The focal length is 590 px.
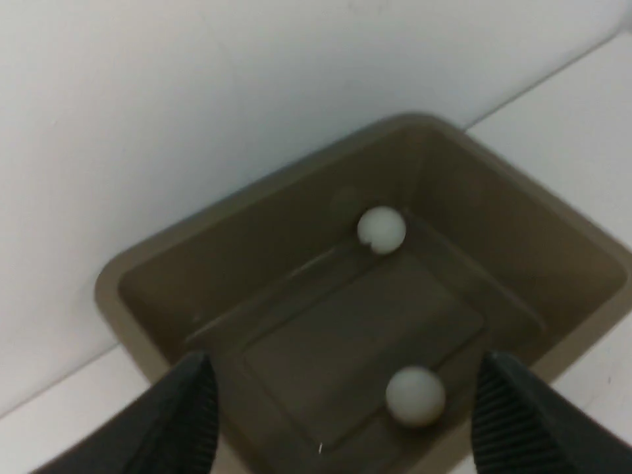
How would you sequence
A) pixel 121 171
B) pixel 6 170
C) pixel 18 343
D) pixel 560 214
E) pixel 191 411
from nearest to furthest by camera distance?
pixel 191 411 < pixel 6 170 < pixel 121 171 < pixel 18 343 < pixel 560 214

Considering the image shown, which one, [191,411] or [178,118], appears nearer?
[191,411]

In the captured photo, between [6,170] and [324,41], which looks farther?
[324,41]

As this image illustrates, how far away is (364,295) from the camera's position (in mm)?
471

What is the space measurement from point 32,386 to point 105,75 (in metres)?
0.237

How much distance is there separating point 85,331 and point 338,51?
10.16 inches

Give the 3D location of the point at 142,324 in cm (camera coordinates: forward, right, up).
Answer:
(37.4, -10.8, -5.5)

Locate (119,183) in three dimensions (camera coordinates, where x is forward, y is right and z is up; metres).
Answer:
(0.348, -0.113, 0.031)

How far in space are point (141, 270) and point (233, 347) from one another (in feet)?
0.327

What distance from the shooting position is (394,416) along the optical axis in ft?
1.350

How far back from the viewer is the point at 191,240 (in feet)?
1.289

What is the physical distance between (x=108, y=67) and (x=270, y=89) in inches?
4.54

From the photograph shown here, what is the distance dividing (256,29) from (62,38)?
11.1 cm

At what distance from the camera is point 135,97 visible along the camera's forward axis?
31.5 centimetres

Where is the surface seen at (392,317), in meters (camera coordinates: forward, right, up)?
(0.460, 0.059, -0.063)

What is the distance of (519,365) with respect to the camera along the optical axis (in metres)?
0.107

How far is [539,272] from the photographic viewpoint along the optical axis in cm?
46.2

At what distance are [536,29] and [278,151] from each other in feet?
1.064

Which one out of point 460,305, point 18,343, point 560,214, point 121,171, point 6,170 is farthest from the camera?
point 460,305

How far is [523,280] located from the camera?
0.476 metres

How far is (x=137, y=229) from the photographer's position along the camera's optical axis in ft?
1.262

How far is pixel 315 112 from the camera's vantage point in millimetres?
431

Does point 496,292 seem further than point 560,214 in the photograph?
Yes
